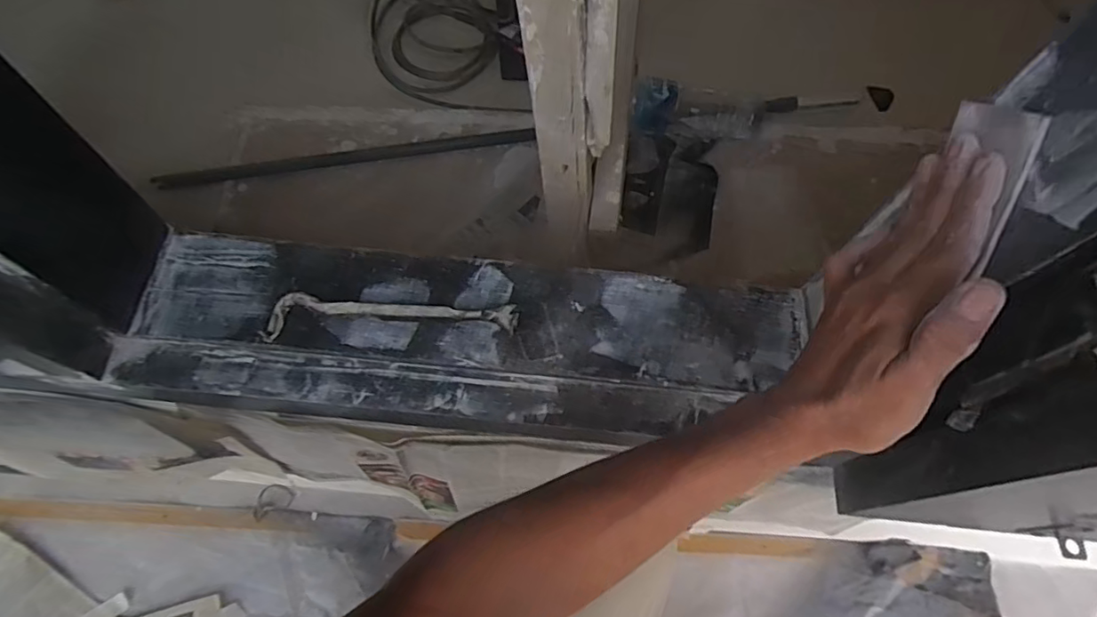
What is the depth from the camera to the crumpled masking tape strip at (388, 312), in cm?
43.5
